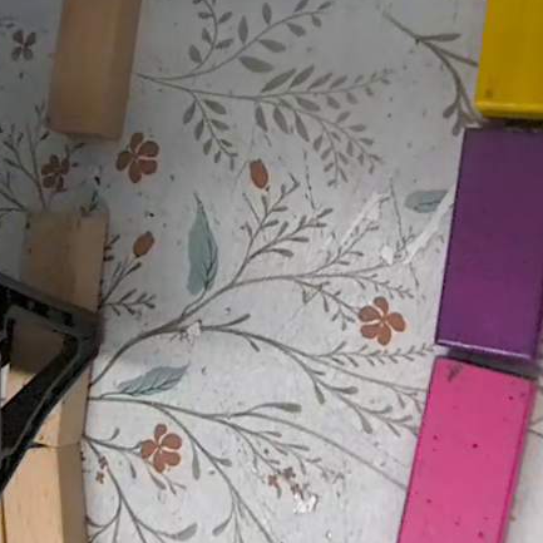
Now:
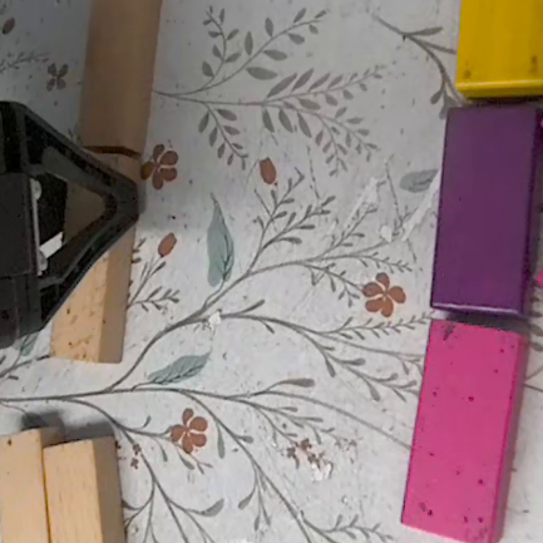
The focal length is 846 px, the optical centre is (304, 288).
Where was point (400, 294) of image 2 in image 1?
[399, 321]
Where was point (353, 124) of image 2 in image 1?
[355, 132]
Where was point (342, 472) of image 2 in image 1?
[328, 505]
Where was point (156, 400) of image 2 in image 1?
[125, 412]
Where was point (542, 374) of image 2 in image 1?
out of view
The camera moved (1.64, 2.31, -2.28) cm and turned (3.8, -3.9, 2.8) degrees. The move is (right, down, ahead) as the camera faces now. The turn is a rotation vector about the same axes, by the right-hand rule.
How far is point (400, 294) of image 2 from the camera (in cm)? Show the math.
Match in image 1: (399, 321)
Lens distortion: small
With the camera's turn undone = (399, 321) rotated by (-3.8, 3.9, -2.8) degrees = (461, 372)
Disparity in y = 372 − 294 = 78 px
Pixels from centre = 372 − 288 = 84 px
Depth = (focal length × move down − pixels from centre × move ahead) / disparity = (846 × 2.31 − 84 × (-2.28)) / 78 = (1954.26 − (-191.52)) / 78 = 2145.78 / 78 = 27.5 cm
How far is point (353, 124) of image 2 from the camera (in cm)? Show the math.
Match in image 1: (355, 132)
Lens distortion: small, but non-square pixels can throw off triangulation
Depth by eye ≈ 29.7 cm
